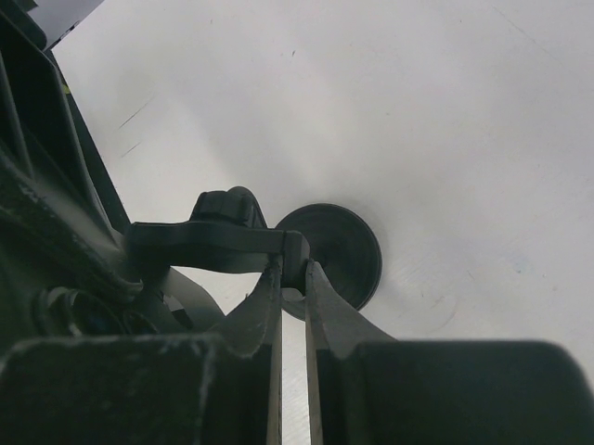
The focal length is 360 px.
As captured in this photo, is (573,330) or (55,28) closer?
(573,330)

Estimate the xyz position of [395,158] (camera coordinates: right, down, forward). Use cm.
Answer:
(9.3, -6.6, 34.6)

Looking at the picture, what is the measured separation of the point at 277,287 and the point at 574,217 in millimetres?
294

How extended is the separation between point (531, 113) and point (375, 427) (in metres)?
0.370

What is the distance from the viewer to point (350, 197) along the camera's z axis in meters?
0.352

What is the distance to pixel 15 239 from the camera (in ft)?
0.253

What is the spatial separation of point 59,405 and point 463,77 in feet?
1.285

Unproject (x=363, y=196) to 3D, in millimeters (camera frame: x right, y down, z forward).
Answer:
(63, -30, 348)

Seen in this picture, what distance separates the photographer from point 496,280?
0.301 m

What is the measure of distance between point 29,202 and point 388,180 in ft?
1.003

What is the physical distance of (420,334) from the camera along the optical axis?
0.310 meters

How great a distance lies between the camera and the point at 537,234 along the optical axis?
0.977 ft

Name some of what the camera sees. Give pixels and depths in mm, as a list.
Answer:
- phone [204, 247]: 131 mm

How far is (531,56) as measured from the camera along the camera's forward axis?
32.7 cm

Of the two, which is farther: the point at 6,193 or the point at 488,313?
the point at 488,313

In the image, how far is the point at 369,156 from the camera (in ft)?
1.162

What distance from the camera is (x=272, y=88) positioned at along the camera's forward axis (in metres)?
0.403

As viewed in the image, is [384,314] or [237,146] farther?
[237,146]
